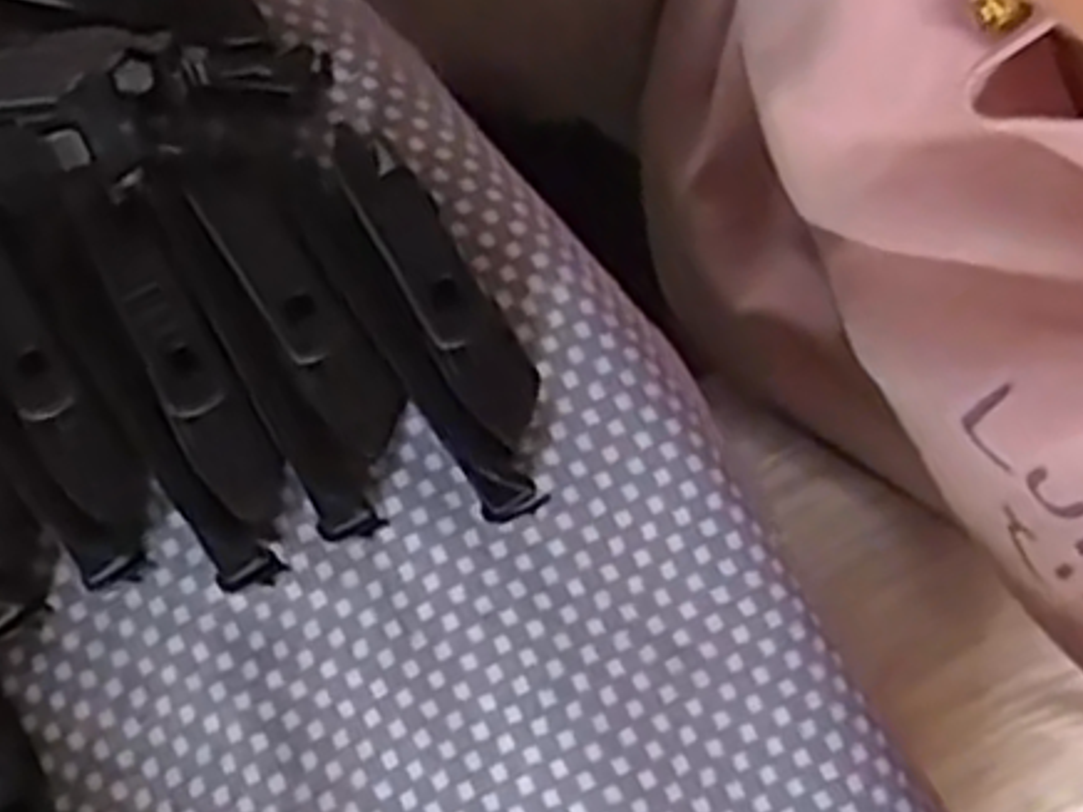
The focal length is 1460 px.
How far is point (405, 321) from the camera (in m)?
0.260
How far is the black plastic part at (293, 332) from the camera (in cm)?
26.9
